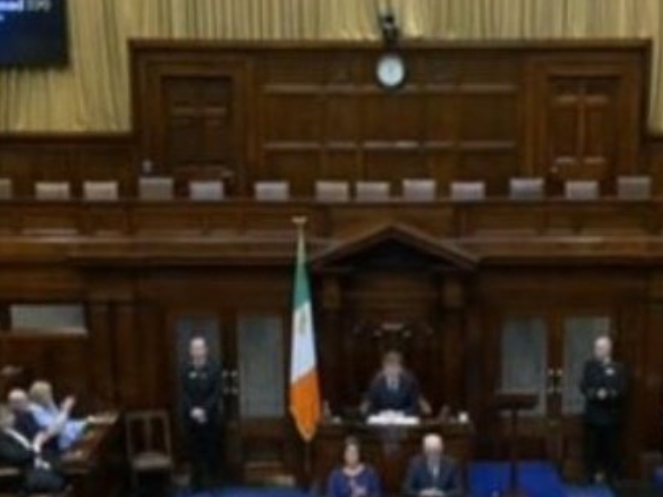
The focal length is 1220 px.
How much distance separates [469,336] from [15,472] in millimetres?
4587

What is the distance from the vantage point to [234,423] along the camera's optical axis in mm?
12767

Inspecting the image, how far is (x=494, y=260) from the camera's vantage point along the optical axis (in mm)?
12159

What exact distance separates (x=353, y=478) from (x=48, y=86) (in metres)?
7.29

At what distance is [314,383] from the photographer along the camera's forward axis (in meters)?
11.0

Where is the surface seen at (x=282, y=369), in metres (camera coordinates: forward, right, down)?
(12.84, -0.51, 1.28)

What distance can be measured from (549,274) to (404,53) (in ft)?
12.0

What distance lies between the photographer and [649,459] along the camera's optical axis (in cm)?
1236

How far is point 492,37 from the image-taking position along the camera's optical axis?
47.6ft

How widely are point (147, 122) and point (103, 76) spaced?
794 millimetres

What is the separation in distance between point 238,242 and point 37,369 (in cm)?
255

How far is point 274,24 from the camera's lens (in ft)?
48.3

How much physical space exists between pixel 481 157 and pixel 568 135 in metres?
1.07

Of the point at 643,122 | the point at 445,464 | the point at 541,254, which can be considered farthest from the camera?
the point at 643,122

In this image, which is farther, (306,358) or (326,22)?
(326,22)

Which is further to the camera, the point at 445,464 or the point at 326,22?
the point at 326,22

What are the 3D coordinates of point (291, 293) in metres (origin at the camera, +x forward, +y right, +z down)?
(12.38, -0.39, 0.46)

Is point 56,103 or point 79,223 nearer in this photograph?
point 79,223

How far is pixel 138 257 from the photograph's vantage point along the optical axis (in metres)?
12.3

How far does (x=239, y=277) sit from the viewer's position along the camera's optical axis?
1245 centimetres

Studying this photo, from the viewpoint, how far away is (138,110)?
14707mm

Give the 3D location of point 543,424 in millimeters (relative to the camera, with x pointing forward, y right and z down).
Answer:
(12669, 2245, 1867)

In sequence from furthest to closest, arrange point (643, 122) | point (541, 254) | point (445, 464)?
point (643, 122) → point (541, 254) → point (445, 464)
